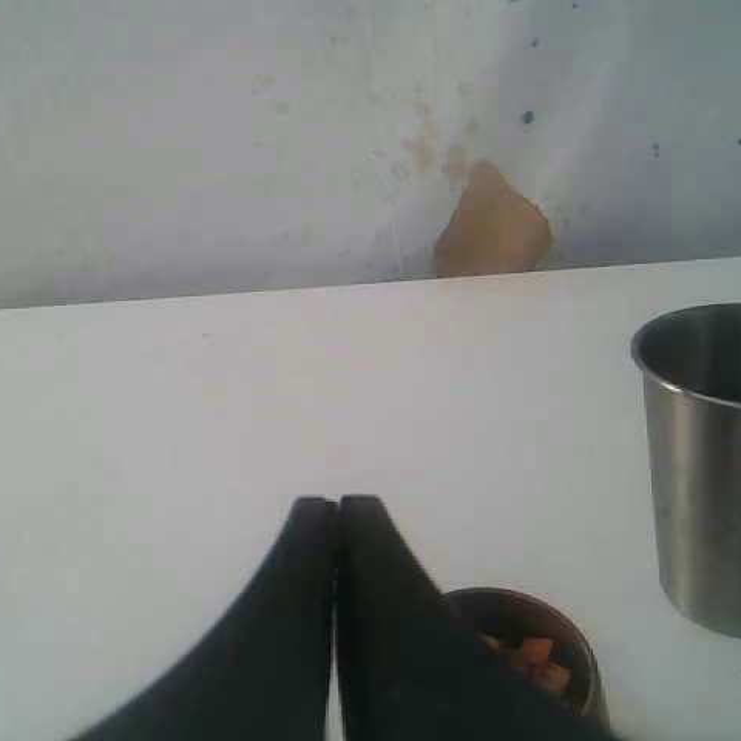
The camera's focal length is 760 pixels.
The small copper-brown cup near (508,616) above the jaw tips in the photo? no
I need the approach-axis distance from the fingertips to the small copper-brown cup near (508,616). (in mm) roughly 119 millimeters
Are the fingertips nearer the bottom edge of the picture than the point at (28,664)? no
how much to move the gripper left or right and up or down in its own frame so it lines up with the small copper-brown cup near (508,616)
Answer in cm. right 6.4 centimeters, then down 11.7 centimeters
